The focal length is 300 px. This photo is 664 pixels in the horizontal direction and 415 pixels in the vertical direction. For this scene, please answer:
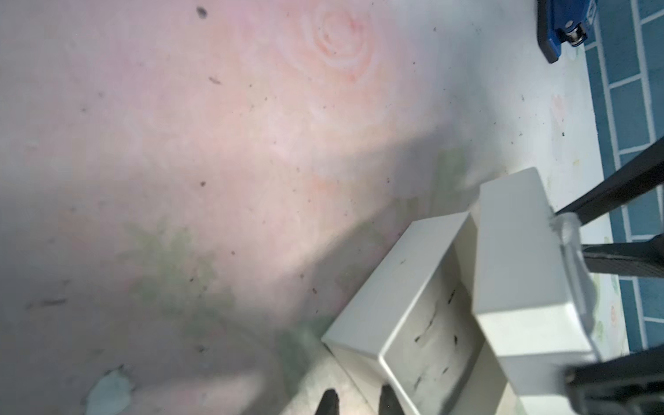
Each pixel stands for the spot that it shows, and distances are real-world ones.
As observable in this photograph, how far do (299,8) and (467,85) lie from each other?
0.390 ft

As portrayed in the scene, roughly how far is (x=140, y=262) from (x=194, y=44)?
61mm

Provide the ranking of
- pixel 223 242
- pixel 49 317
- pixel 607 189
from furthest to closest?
pixel 607 189
pixel 223 242
pixel 49 317

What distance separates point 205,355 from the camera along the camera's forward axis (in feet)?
0.28

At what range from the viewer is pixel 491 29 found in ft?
0.70

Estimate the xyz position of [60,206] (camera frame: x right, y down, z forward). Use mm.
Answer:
(-62, 0, 74)

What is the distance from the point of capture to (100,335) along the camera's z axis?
2.96 inches

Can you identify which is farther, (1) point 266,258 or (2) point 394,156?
(2) point 394,156

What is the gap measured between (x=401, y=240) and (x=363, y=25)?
9.2cm

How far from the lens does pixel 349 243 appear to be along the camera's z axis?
0.388ft

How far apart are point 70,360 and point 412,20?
183 millimetres

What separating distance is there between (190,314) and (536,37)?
34.4cm

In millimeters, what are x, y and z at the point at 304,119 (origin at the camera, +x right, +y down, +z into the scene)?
(-10, -30, 113)

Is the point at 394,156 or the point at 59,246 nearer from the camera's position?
the point at 59,246

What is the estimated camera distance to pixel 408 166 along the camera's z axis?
144mm

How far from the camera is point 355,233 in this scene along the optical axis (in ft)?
0.40

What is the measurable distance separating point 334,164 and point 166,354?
3.07 inches

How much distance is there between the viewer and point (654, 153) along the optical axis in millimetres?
106

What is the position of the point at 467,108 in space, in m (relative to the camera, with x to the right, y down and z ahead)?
(0.086, -0.057, 0.182)

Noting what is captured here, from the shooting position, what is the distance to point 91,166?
7.8cm

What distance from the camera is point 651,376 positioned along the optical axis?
0.226 ft

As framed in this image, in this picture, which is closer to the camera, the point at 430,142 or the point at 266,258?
the point at 266,258

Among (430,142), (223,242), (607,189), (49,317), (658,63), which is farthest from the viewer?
(658,63)
